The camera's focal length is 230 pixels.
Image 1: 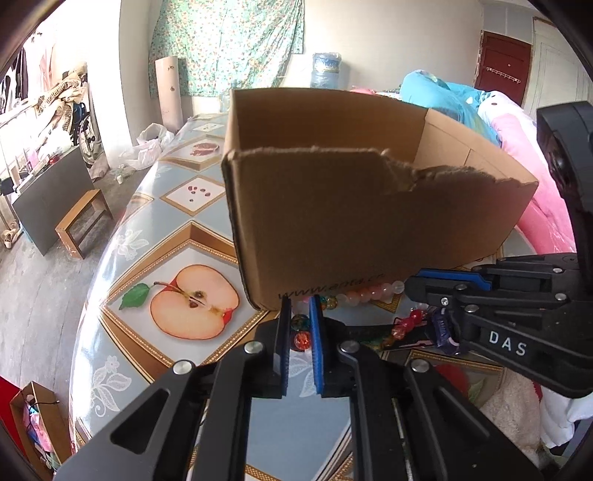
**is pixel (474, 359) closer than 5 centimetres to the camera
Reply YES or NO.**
NO

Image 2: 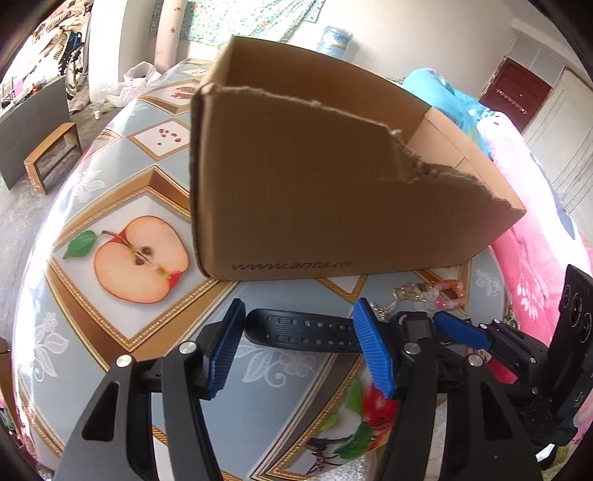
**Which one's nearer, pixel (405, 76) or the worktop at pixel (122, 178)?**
The worktop at pixel (122, 178)

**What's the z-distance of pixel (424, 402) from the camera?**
4.7 centimetres

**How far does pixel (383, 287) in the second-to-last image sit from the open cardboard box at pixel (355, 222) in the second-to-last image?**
8.2 centimetres

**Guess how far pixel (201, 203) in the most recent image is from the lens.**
8.0 centimetres

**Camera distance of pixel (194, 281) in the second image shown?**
13.6 centimetres

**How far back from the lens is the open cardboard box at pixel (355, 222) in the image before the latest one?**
10.8 centimetres

